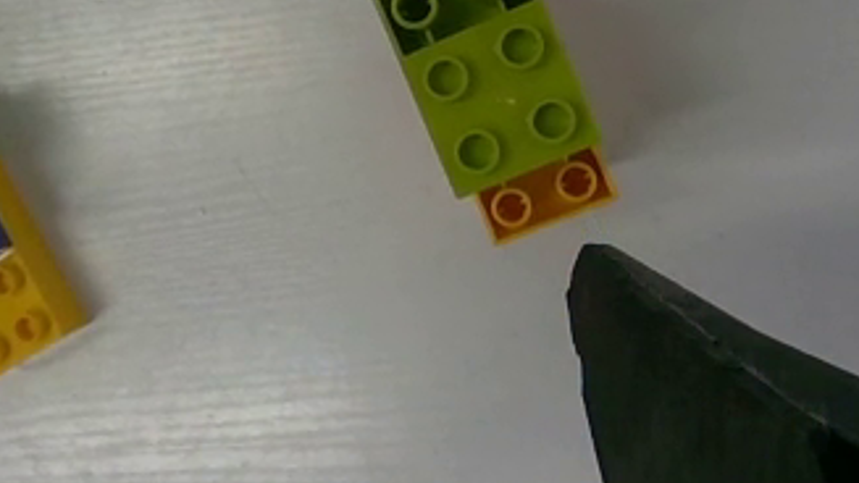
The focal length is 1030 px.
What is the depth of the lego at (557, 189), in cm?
24.2
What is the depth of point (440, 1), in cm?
21.4
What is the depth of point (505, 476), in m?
0.304
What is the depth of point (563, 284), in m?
0.298
